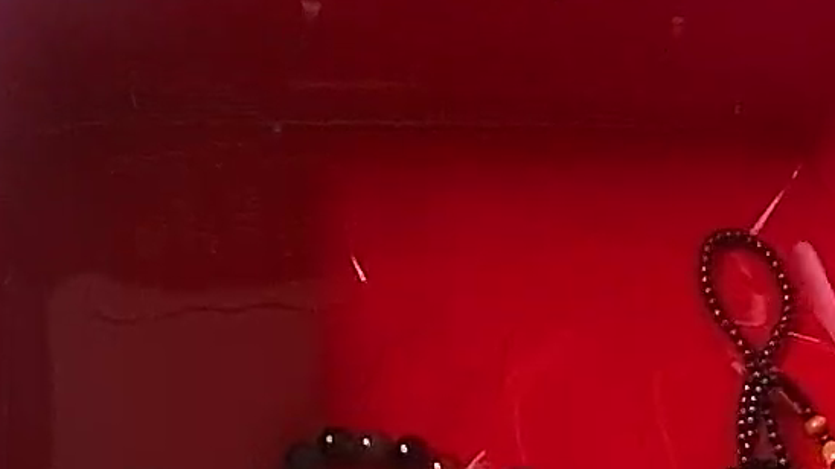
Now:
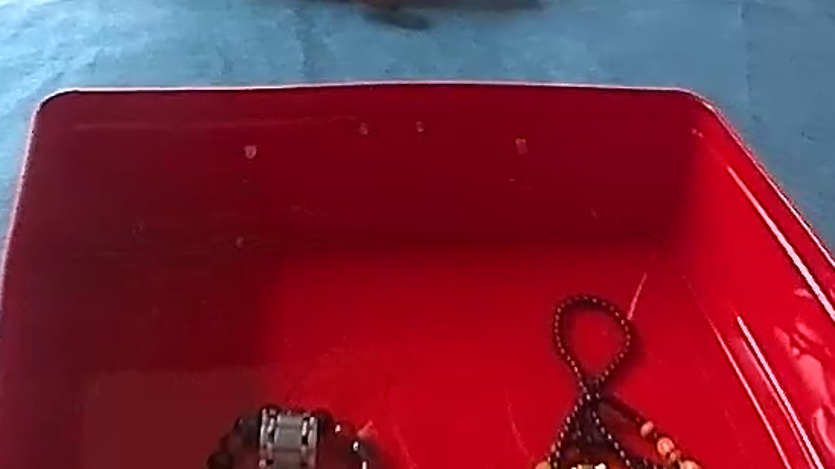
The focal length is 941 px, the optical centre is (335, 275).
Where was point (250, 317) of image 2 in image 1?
[301, 258]
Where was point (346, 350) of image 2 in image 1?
[440, 315]
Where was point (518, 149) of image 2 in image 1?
[675, 32]
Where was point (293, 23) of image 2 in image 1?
out of view
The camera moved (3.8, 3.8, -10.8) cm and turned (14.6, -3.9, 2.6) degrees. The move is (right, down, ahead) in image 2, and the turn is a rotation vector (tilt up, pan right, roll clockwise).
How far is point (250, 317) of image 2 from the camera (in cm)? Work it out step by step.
Match in image 1: (301, 258)
Lens distortion: small
Without the rotation = (301, 258) rotated by (-14.6, 3.9, -2.6) degrees = (370, 502)
Shift in y = 502 − 317 = 185 px
Pixels from centre = 502 − 275 = 227 px
Depth = (focal length × move down − pixels from centre × move ahead) ÷ shift = (941 × 3.8 − 227 × (-10.8)) ÷ 185 = (3575.8 − (-2451.6)) ÷ 185 = 6027.4 ÷ 185 = 32.6 cm
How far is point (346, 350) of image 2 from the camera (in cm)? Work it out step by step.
Match in image 1: (440, 315)
Lens distortion: small
Without the rotation = (440, 315) rotated by (-14.6, 3.9, -2.6) degrees = (519, 558)
Shift in y = 558 − 350 = 208 px
Pixels from centre = 558 − 275 = 283 px
Depth = (focal length × move down − pixels from centre × move ahead) ÷ shift = (941 × 3.8 − 283 × (-10.8)) ÷ 208 = (3575.8 − (-3056.4)) ÷ 208 = 6632.2 ÷ 208 = 31.9 cm
